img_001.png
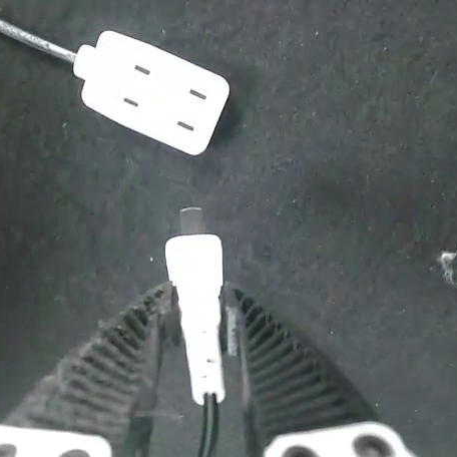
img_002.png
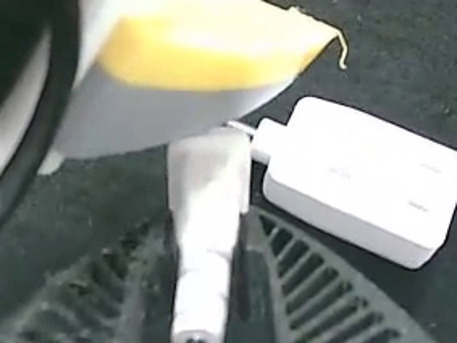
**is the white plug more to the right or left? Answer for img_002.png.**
Right

